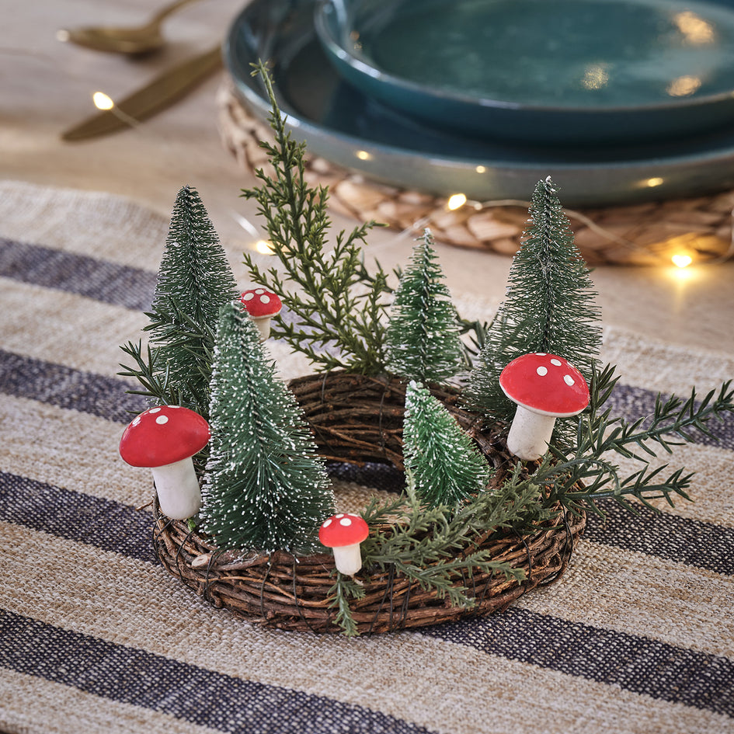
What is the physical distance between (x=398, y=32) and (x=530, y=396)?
31.6 inches

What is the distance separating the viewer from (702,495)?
2.30 ft

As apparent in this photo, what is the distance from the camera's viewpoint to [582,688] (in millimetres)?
542

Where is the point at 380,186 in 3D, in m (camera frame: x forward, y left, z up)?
(1.03, -0.02, 0.21)

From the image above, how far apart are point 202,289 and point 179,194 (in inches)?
2.5

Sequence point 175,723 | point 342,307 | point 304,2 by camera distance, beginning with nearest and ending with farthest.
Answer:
point 175,723
point 342,307
point 304,2

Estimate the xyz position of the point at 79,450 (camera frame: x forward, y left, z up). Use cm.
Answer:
(76, 24, -7)

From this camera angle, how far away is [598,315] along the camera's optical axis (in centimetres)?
61

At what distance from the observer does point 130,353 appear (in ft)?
2.04

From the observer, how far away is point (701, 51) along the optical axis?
1.13 metres

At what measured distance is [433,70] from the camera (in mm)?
1121

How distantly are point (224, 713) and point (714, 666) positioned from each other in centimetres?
30

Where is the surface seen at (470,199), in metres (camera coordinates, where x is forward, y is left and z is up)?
(0.99, -0.11, 0.18)

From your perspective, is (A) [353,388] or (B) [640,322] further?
(B) [640,322]

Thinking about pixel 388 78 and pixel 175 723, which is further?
pixel 388 78

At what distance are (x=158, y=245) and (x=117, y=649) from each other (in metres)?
0.58

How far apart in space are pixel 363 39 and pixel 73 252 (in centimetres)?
47

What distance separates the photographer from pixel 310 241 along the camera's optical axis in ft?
2.06

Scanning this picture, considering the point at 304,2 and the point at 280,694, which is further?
the point at 304,2

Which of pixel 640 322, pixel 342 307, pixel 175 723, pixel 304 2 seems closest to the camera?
pixel 175 723

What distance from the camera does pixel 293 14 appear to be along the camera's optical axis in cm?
134

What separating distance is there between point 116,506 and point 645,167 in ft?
2.02

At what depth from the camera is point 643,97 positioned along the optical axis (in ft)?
3.44
